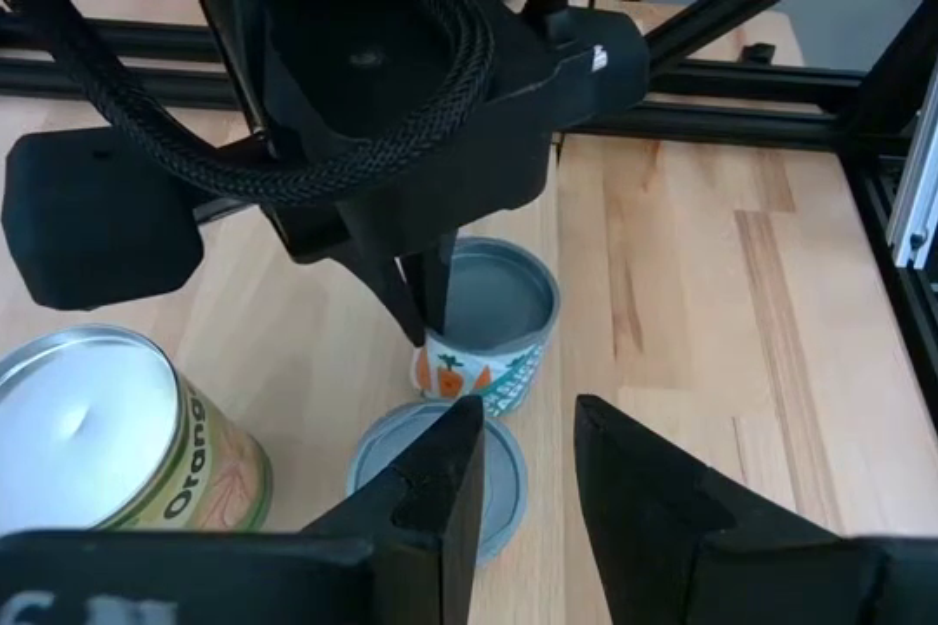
Prompt: In gripper-forward terms, how far away is the can at [89, 443] from the tips? (Unit: inches) Answer in a sentence.
Response: Only counting the approach direction, the can at [89, 443] is forward of the fingertip plane by 2.0 in.

Prompt: What left/right and up/down correction puts the can at [89, 443] dead ahead of the jaws? (Unit: inches) Answer in a sentence.
Response: To point right at the can at [89, 443], I need to shift 5.0 in to the left and 1.5 in down.

